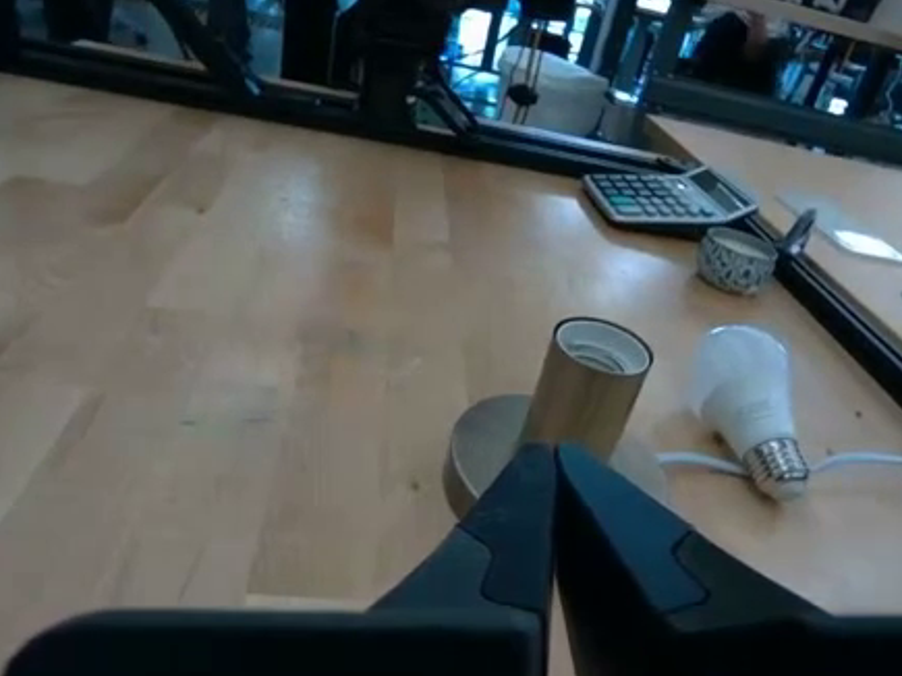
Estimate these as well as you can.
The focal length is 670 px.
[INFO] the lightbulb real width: 0.04 m.
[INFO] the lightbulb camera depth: 0.35 m.
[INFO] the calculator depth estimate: 0.64 m.
